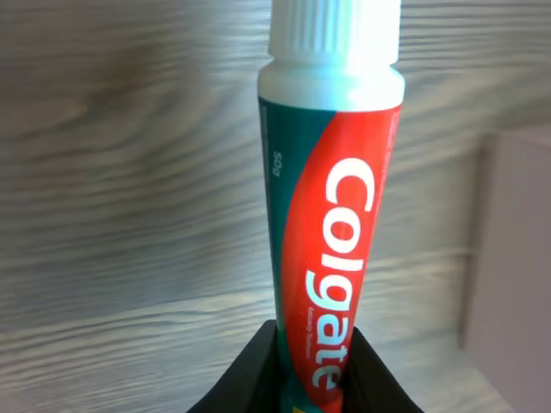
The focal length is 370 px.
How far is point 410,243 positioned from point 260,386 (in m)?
0.208

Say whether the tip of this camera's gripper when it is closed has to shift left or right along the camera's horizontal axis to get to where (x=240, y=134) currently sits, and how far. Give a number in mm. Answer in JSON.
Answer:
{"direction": "left", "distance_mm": 26}

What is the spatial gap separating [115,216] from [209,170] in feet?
0.182

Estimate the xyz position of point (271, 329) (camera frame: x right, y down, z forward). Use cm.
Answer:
(-0.1, 2.8, 8.6)

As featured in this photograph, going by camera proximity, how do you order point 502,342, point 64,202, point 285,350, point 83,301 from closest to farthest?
point 285,350, point 64,202, point 83,301, point 502,342

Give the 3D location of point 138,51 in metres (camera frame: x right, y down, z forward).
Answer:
(-0.064, -0.073, 0.180)

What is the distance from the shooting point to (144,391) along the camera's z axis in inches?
9.96

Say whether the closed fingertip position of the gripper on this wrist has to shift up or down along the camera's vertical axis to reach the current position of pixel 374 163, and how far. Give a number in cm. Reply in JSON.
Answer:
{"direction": "up", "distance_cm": 4.0}

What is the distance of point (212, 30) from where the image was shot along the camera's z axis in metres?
0.182

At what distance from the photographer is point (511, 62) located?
0.214 m

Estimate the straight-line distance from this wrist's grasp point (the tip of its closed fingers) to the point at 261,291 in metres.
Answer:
0.149

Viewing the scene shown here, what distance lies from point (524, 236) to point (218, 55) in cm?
20.1

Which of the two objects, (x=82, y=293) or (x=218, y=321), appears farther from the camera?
(x=218, y=321)

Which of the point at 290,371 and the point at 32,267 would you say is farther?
the point at 32,267

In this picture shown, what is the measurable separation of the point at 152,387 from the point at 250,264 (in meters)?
0.109

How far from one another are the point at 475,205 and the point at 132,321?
23.7 centimetres

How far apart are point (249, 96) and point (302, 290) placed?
152 mm

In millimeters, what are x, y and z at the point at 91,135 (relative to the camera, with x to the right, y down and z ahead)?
(-89, -35, 190)

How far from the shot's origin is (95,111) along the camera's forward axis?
18.7 cm

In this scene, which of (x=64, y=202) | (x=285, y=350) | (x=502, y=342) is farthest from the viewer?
(x=502, y=342)

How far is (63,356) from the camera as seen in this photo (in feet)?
0.761

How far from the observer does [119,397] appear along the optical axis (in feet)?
0.824

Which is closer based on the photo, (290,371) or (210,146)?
(290,371)

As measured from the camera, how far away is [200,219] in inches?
8.50

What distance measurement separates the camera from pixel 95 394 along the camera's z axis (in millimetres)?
247

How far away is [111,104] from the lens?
0.187m

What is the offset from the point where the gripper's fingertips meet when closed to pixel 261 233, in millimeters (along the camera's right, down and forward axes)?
(-16, -18, 131)
